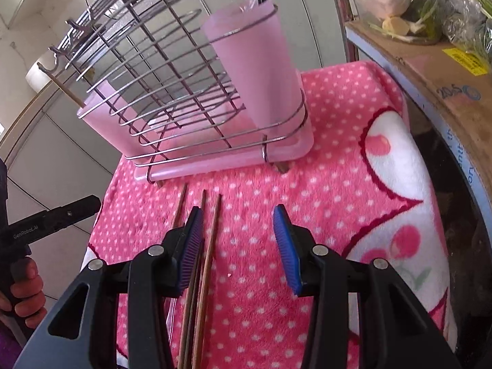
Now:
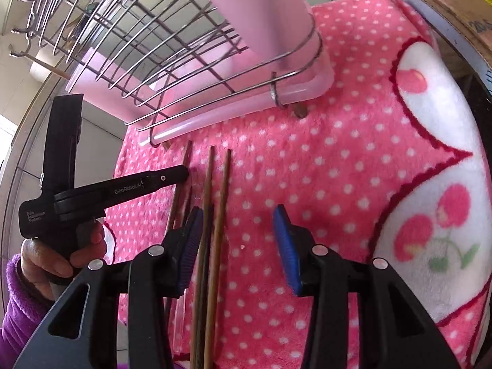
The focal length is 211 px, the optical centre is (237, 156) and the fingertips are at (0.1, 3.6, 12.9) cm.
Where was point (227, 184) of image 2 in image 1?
[217, 223]
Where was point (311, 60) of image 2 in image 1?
[296, 128]
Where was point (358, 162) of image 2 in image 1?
[327, 210]
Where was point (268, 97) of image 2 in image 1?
[258, 154]
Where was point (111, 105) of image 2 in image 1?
[116, 139]
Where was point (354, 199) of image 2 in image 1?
[322, 238]
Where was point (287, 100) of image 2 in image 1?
[274, 159]
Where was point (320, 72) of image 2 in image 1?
[303, 137]
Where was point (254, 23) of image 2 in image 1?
[257, 96]
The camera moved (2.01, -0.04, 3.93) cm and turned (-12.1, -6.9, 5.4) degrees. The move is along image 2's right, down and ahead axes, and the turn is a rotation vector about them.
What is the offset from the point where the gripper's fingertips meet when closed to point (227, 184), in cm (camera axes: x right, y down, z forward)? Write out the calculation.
In image 1: (217, 223)
Lens distortion: small
With the camera's turn undone = (217, 223) rotated by (12.1, 6.9, -5.4) degrees = (247, 177)
Disparity in x = 247 − 227 = 20 px
Pixels from centre = 247 − 237 = 10 px
Depth = (focal length × move right − pixels from centre × move ahead) / disparity = (211 × 2.01 − 10 × 3.93) / 20 = (424.11 − 39.3) / 20 = 384.81 / 20 = 19.2 cm
Right of the camera = (x − centre x) × depth / focal length = (227 − 237) × 19.2 / 211 = -0.9 cm
Down from the camera = (y − centre y) × depth / focal length = (184 − 156) × 19.2 / 211 = 2.5 cm
Offset = (right, down, depth) − fingertips = (-0.9, 2.5, 19.2) − (0.1, 3.6, 12.9) = (-1.0, -1.1, 6.3) cm
Would closing now pinch that exact spot? no
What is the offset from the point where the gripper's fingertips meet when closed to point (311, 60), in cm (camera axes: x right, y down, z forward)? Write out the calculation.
In image 1: (296, 128)
Lens distortion: too large to triangulate
Depth ≈ 14.5 cm
Right of the camera ≈ 5.7 cm
Down from the camera ≈ -7.5 cm
Offset = (right, down, depth) − fingertips = (5.7, -7.5, 14.5) − (0.1, 3.6, 12.9) = (5.6, -11.1, 1.6) cm
Would closing now pinch that exact spot? no
